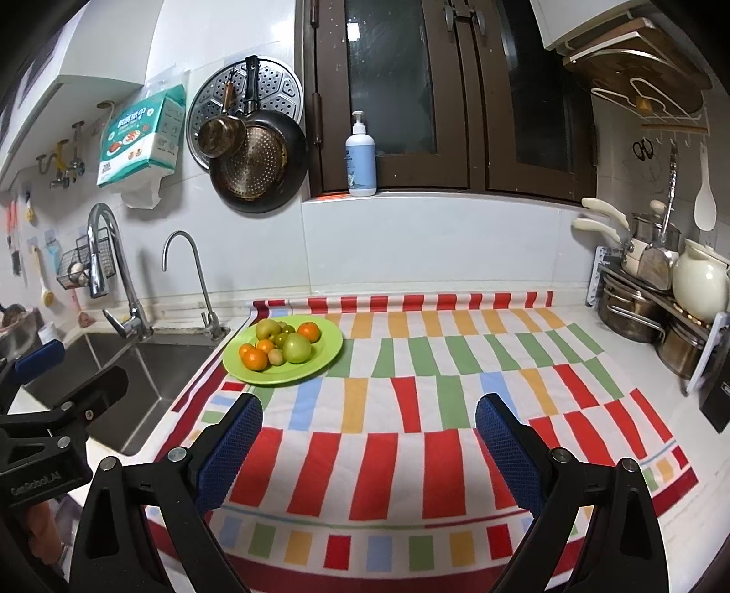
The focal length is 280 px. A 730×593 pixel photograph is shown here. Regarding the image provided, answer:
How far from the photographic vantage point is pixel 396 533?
201 mm

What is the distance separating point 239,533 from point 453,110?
31.85 inches

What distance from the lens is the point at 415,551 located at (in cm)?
18.2

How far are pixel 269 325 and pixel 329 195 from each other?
312mm

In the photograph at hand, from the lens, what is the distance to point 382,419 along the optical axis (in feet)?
1.116

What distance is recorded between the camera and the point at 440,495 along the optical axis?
23.5 centimetres

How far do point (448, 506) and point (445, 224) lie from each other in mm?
509

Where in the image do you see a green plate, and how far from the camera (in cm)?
(329,352), 46.2 cm

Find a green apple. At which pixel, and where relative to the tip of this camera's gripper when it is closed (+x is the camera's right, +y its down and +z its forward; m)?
(297, 348), offset (-0.115, 0.019, 0.306)

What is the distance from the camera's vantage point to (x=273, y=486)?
0.250 meters

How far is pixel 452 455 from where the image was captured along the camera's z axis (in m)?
0.279

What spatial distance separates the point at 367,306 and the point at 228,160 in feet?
1.440

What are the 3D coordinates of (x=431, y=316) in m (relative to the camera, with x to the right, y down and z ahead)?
(0.132, 0.006, 0.589)

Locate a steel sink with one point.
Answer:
(136, 365)

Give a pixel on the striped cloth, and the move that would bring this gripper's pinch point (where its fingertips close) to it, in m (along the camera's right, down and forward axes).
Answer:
(410, 433), offset (0.049, 0.109, 0.188)

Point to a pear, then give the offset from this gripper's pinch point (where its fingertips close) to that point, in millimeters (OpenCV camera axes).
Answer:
[268, 329], offset (-184, -8, 361)

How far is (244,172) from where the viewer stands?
471 millimetres

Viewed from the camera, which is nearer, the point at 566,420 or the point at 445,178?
the point at 566,420

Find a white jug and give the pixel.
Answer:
[698,282]

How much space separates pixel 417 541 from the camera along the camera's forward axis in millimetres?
191

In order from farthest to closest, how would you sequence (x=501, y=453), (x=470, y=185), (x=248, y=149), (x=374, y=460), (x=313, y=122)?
(x=470, y=185) > (x=313, y=122) > (x=248, y=149) > (x=374, y=460) > (x=501, y=453)

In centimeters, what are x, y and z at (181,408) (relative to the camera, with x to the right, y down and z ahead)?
(-29.4, 14.9, 35.0)

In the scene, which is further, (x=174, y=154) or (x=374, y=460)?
(x=174, y=154)
